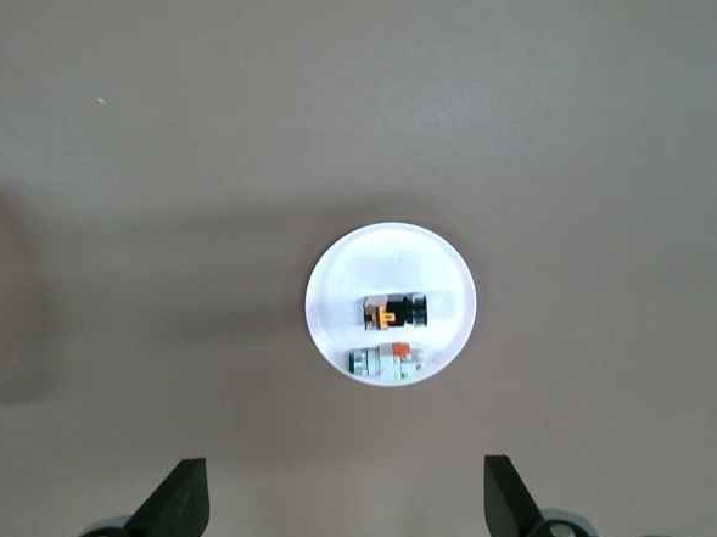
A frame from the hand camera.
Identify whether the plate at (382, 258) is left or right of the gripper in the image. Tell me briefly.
It's right for the plate.
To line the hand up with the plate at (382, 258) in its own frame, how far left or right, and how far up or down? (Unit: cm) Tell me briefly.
Go 2.1 centimetres to the right and 5.7 centimetres up.
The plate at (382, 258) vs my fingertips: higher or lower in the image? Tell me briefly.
The plate at (382, 258) is higher in the image.
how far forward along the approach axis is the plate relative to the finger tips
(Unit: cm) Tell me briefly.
About 35.7 centimetres along the axis.
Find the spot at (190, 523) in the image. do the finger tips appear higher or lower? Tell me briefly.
The finger tips are higher in the image.
